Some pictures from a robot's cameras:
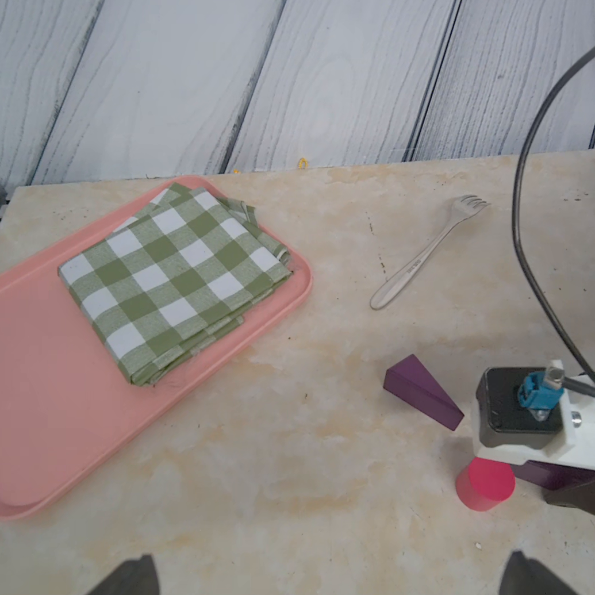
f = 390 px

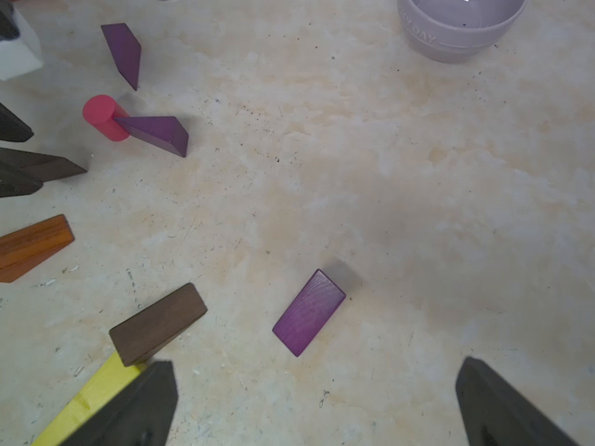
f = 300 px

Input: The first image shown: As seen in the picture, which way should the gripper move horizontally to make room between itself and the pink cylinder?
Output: left
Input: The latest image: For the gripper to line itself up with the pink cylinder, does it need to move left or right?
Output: left
